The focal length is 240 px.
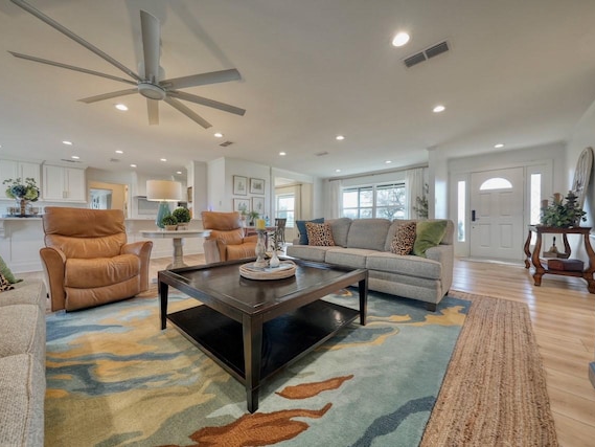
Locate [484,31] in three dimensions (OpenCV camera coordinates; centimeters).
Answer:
(139, -143, 187)

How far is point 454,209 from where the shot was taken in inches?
222

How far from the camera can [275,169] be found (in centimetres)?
668

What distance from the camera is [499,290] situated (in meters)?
3.04

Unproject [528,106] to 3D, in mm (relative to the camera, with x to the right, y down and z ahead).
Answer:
(2846, -1448, 3114)

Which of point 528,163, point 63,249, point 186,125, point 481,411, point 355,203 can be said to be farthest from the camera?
point 355,203

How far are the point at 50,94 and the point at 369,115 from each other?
3.79 m

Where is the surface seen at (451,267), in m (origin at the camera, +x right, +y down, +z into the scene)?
(1.68, 0.49, 2.74)

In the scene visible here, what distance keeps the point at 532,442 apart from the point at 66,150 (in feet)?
22.8

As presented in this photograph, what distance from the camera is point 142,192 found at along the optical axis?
730 cm

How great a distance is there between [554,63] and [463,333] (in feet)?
8.34

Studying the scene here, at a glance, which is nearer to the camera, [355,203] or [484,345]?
[484,345]

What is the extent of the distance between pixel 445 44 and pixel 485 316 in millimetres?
2318

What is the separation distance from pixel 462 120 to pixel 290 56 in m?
2.80

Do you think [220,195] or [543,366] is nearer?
[543,366]

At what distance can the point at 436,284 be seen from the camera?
232cm

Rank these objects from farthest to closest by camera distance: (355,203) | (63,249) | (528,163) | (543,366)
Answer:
(355,203)
(528,163)
(63,249)
(543,366)

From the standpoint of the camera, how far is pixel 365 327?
1.97 m

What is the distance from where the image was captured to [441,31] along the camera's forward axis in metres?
1.86

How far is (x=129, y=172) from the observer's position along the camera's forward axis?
7094 millimetres

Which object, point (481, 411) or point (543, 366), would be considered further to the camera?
point (543, 366)

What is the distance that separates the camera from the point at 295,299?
135 centimetres

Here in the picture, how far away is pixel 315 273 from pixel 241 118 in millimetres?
2526
